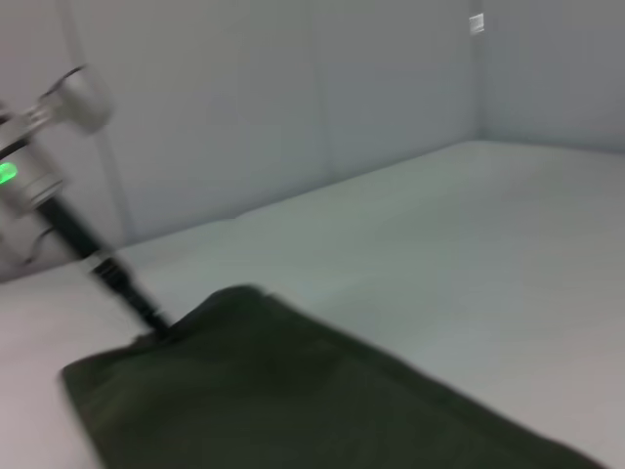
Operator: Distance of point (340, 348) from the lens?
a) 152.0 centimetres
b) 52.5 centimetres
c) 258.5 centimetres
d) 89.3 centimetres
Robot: b) 52.5 centimetres
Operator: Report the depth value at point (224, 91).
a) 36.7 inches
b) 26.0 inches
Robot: a) 36.7 inches
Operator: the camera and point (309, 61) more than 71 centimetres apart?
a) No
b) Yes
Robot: b) Yes
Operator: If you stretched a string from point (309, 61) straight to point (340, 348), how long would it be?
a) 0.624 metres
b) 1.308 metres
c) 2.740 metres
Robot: a) 0.624 metres
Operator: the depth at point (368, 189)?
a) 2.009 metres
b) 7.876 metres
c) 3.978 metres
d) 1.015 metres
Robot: d) 1.015 metres
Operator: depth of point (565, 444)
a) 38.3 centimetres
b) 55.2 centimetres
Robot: a) 38.3 centimetres
